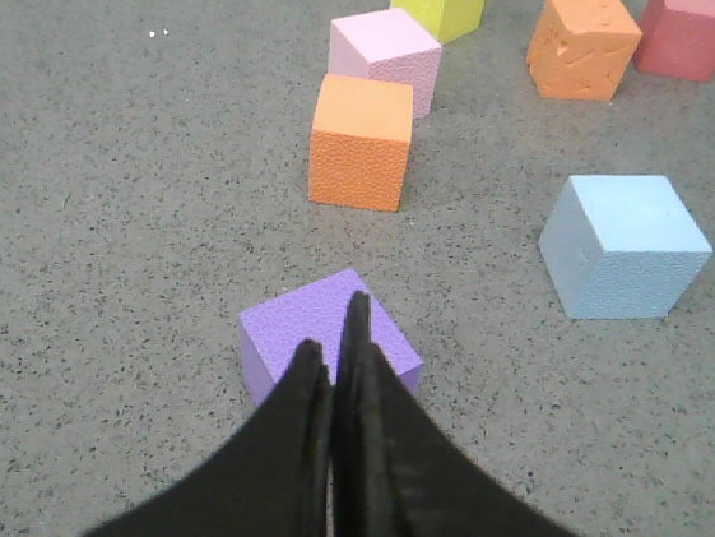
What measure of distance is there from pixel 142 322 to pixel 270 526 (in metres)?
0.296

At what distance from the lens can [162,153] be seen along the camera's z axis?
427mm

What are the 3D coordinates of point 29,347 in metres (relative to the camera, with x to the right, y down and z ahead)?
(-0.168, 0.040, 0.321)

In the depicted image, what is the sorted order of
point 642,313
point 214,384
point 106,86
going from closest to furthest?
point 214,384 < point 642,313 < point 106,86

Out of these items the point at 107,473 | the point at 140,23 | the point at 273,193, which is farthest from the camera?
the point at 140,23

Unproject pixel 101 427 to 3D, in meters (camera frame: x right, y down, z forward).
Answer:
(-0.121, 0.075, 0.297)

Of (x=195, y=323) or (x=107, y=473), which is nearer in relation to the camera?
(x=107, y=473)

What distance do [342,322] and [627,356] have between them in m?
0.174

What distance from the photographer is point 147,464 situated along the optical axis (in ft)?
0.944

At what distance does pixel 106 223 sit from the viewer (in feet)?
1.248

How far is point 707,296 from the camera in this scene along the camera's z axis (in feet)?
1.264

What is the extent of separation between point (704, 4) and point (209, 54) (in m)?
0.410

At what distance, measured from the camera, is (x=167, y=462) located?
11.39 inches

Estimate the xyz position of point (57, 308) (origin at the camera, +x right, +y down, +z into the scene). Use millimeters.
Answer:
(-162, 21, 338)

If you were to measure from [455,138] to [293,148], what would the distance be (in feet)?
0.401

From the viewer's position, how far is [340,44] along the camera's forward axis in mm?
446

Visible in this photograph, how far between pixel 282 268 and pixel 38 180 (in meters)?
0.173

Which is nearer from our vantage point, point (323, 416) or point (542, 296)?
point (323, 416)

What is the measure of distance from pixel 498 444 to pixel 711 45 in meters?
0.412

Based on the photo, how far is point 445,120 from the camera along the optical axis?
18.90 inches

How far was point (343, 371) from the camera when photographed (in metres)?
0.118

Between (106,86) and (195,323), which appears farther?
(106,86)

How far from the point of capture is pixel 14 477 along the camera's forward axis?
0.915 feet
